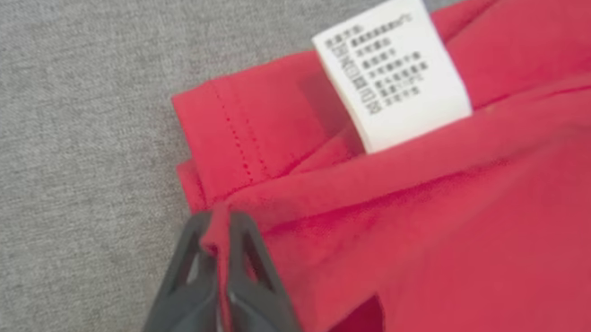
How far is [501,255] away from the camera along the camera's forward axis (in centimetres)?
15.6

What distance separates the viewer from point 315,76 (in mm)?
136

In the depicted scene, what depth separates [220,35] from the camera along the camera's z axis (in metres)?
0.140

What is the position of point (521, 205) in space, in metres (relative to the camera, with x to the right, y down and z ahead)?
(0.074, 0.013, 0.157)

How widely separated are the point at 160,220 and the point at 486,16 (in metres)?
0.118

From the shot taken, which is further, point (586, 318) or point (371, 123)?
point (586, 318)

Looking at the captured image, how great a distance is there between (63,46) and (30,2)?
18mm

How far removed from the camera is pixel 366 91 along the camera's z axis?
0.365 ft

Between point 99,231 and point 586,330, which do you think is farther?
point 586,330

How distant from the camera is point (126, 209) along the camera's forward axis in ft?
0.429

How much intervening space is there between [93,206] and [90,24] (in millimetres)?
58

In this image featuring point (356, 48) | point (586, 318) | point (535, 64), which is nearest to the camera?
point (356, 48)

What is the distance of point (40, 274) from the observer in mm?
125

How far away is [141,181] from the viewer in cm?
13.2

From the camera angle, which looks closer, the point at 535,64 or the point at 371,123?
the point at 371,123

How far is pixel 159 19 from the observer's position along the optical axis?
5.39 inches

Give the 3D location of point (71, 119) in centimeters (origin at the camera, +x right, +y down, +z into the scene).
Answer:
(-6.9, -1.4, 12.9)

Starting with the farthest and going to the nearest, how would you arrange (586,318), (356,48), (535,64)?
(586,318) → (535,64) → (356,48)

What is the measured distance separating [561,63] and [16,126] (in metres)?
0.166

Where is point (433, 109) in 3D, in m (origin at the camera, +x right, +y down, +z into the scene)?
(0.033, -0.014, 0.114)

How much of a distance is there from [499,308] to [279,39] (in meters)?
0.113

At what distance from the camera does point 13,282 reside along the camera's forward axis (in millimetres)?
123

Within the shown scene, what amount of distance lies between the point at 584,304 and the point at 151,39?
169 millimetres
